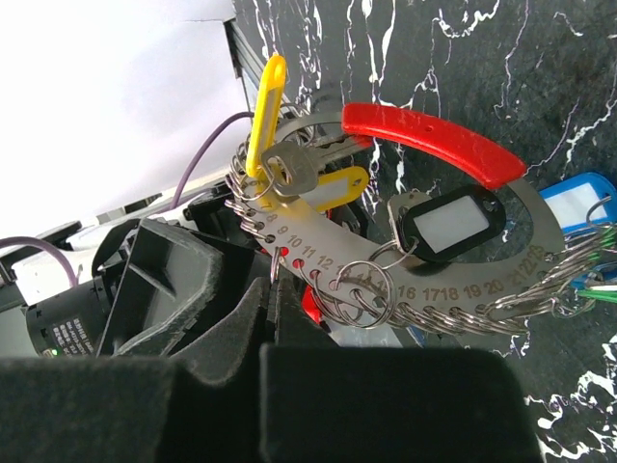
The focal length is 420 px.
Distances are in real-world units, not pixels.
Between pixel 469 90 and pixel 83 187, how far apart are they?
0.70 meters

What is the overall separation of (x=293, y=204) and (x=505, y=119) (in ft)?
0.35

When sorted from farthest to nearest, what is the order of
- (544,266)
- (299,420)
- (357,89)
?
1. (357,89)
2. (544,266)
3. (299,420)

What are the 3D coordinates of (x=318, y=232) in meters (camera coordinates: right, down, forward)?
(0.004, 0.001, 0.152)

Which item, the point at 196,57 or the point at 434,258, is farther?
the point at 196,57

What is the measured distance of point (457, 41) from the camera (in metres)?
0.20

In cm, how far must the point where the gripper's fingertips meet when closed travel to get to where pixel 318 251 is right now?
2.1

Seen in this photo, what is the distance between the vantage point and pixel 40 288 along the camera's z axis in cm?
43.5

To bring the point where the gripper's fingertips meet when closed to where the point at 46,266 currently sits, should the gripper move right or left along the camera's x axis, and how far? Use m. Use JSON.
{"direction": "left", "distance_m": 0.268}

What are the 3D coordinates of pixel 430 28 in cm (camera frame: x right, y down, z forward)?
(6.2, -10.2, 21.3)

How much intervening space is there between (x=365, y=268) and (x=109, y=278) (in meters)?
0.23

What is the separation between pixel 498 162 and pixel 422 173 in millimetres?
143

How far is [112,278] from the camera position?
0.30 metres

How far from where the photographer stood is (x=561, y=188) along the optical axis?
171mm

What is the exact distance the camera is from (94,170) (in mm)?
701

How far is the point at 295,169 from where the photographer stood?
0.527 feet

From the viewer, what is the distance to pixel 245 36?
584mm

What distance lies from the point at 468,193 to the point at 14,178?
73.8 cm

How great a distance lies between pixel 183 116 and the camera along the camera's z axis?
2.287 feet

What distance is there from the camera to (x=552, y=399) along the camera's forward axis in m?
0.24

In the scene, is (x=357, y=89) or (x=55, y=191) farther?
(x=55, y=191)

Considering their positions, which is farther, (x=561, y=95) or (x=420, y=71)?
(x=420, y=71)

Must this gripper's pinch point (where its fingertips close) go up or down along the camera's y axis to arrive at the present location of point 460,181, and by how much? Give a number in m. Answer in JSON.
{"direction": "up", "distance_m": 0.047}

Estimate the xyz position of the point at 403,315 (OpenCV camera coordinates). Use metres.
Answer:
(0.030, 0.027, 0.135)

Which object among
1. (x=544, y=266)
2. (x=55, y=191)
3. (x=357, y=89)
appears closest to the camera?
(x=544, y=266)

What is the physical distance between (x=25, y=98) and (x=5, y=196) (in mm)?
188

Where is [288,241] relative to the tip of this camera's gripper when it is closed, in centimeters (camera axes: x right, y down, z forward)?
(0.6, -1.5, 0.5)
